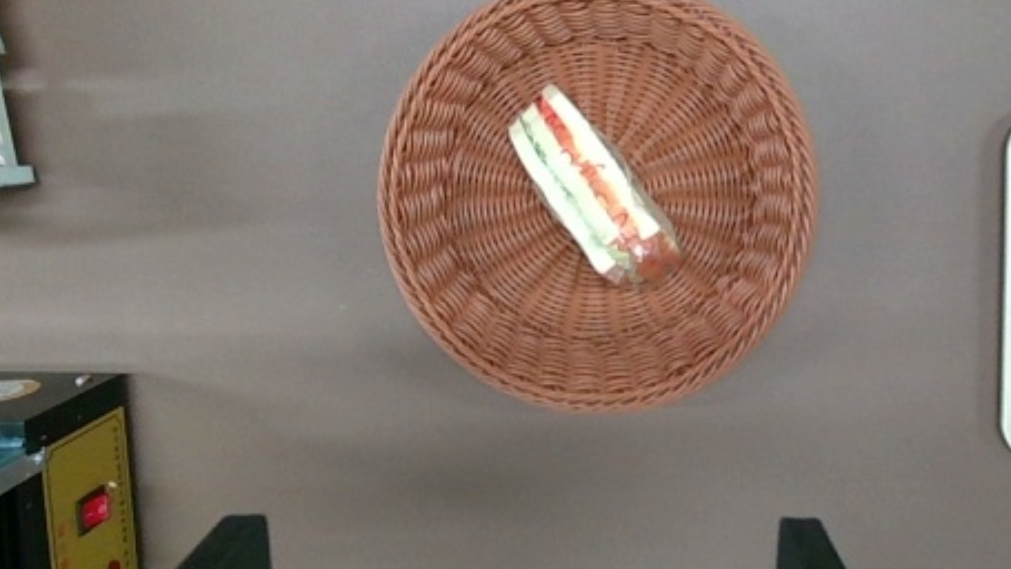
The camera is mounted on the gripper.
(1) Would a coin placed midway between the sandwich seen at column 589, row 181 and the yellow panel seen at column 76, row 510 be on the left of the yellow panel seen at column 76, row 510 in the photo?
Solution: no
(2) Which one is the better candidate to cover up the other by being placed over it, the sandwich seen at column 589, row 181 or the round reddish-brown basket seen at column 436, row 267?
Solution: the round reddish-brown basket
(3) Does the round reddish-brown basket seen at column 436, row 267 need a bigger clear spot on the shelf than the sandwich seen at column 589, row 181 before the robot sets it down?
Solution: yes
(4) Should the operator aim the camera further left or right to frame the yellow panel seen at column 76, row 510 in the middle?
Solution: left
